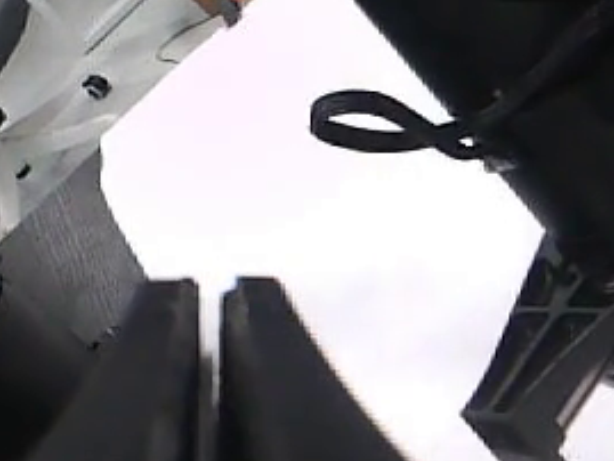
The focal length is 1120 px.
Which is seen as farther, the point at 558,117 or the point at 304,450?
the point at 558,117

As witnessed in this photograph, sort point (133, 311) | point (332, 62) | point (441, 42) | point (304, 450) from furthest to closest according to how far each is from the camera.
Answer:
point (332, 62) → point (441, 42) → point (133, 311) → point (304, 450)

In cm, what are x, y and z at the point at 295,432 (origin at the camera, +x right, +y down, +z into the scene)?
(-0.1, 1.5, 8.9)

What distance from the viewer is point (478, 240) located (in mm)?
483

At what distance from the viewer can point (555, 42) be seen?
25.3 cm

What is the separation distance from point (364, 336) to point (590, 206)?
0.24 metres

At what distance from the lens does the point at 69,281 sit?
0.68m

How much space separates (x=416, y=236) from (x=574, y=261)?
0.23m

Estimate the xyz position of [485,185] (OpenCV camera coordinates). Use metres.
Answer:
(0.077, -0.020, 0.501)

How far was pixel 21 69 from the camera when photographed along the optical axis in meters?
3.32

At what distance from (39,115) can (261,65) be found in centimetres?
240.9

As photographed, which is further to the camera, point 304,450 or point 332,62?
point 332,62

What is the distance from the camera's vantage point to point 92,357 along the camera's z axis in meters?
0.56

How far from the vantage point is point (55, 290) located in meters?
0.69

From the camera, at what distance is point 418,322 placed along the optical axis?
47.7 centimetres

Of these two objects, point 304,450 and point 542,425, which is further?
point 542,425

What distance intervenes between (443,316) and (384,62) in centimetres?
18.7

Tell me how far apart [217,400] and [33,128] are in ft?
9.67

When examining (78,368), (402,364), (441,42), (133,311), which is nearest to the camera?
(133,311)

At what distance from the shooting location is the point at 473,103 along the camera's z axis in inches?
10.48

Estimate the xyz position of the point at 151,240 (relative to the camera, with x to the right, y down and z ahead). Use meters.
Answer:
(-0.090, 0.006, 0.652)

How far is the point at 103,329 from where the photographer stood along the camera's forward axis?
0.62 metres

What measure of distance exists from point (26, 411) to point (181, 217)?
0.16 meters
